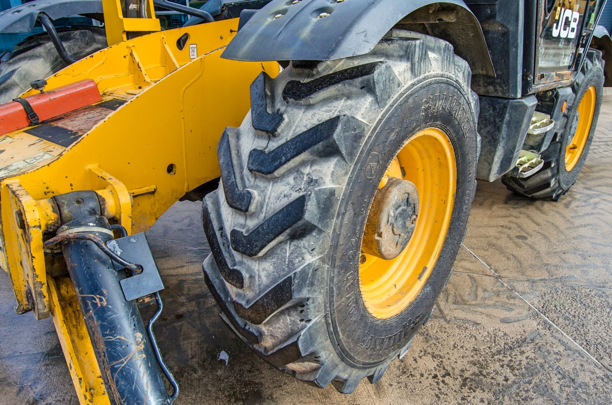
Let me know the depth of the rusty wheel hub cap near [391, 219]. Round it. -> 1.8 metres
From where this photo was taken, how far away is the yellow wheel rim near [429, 225]? Round it. -> 2.2 metres
Which of these is bigger in the real scene: the rusty wheel hub cap near [391, 219] or the yellow wheel rim near [429, 225]? -> the yellow wheel rim
